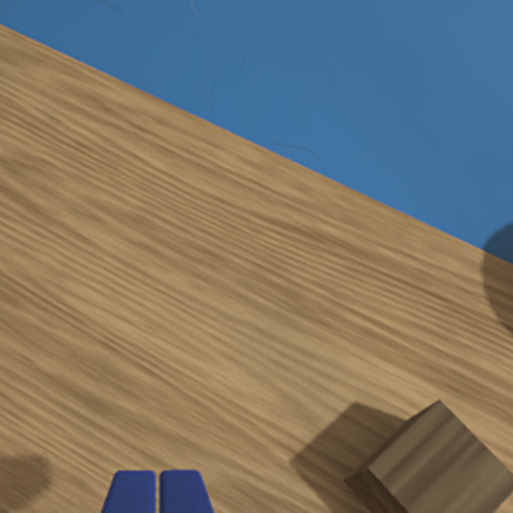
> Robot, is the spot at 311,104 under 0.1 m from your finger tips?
no
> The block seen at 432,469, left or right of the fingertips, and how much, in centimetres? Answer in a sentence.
Measured sideways from the fingers, the position of the block seen at 432,469 is 7.5 cm right.
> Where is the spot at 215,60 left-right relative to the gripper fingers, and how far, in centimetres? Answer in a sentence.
In the left-right direction, the spot at 215,60 is displaced from the claw by 2.5 cm right.
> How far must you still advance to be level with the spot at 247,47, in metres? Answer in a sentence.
To be level with the spot at 247,47, the gripper must still advance 0.153 m.
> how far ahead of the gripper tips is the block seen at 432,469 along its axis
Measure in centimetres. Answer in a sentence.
The block seen at 432,469 lies ahead of the gripper tips, along the gripper axis, by 3.6 cm.
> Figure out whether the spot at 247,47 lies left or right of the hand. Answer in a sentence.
To reach the spot at 247,47, the hand has to go right.
